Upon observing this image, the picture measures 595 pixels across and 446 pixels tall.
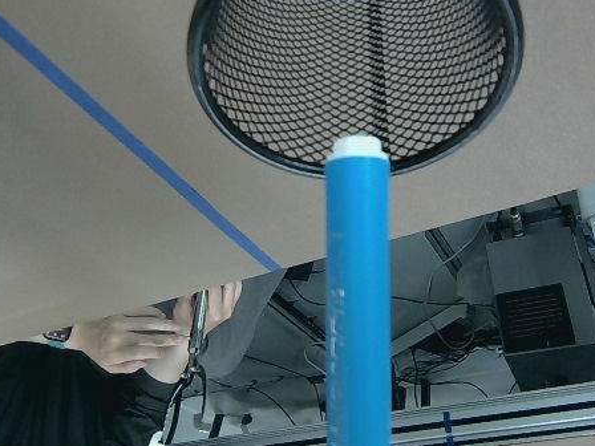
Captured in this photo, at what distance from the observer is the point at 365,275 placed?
0.13 m

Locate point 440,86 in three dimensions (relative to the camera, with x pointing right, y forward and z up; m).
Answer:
(0.048, 0.204, 0.045)

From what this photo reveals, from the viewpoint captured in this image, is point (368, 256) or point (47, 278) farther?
point (47, 278)

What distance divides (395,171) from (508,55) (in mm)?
54

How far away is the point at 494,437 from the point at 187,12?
0.85 meters

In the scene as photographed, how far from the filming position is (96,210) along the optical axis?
39.2 centimetres

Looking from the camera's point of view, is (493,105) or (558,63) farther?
(558,63)

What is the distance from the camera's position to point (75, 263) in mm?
446

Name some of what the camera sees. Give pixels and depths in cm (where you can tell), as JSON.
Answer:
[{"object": "mesh cup", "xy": [276, 60]}, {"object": "blue pen", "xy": [357, 336], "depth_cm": 13.0}]

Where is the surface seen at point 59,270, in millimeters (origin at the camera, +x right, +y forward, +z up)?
(-176, 456, -35)

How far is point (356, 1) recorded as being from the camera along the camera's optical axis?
0.26 m

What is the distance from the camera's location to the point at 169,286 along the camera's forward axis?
46.9 centimetres

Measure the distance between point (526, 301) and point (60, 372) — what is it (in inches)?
41.91

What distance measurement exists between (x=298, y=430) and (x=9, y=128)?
2.869 ft

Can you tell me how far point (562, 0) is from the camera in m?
0.26

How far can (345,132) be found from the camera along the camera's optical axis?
213 mm

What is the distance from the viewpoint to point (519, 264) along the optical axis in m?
1.55

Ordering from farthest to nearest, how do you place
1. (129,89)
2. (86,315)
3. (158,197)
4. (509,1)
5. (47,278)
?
(86,315), (47,278), (158,197), (129,89), (509,1)
